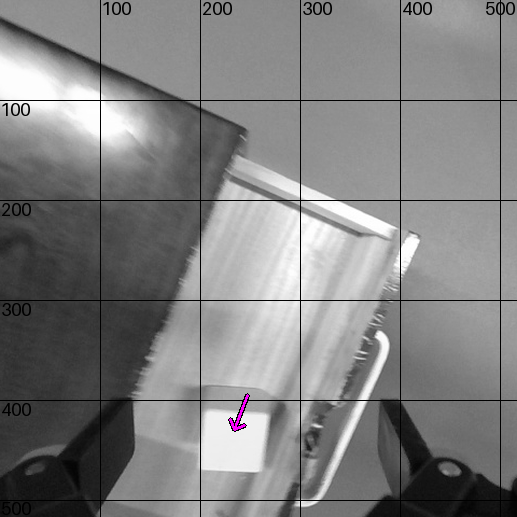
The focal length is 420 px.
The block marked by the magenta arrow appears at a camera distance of 31.7 cm.
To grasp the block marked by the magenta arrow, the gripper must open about 5.2 cm.
